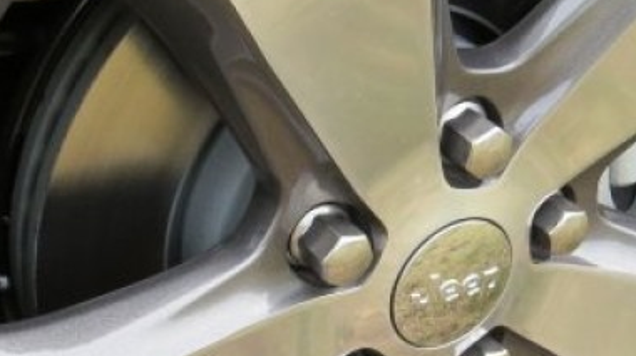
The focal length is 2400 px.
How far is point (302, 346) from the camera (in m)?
1.060
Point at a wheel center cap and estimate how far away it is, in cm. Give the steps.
Position in the image: (451, 283)
Edge pixels: (405, 338), (499, 226)
Apparent span = sqrt((499 - 405)^2 + (338 - 226)^2) = 146 px
Actual span: about 6.6 cm
Distance = focal length * actual span / apparent span = 2400 * 6.6 / 146 = 108.5 cm
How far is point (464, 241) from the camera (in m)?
1.079
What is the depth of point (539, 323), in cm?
114.5
